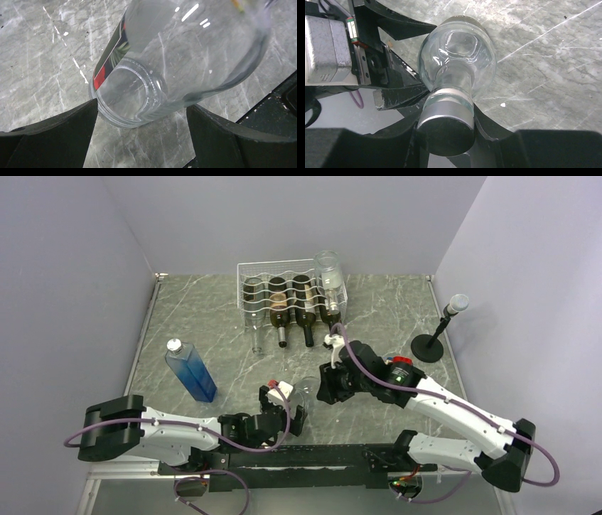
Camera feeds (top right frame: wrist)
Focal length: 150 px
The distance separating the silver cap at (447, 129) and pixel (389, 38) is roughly 14 inches.
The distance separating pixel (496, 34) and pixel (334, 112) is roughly 22 inches.
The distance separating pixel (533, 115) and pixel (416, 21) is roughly 10 inches.
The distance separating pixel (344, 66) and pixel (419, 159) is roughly 4 inches.
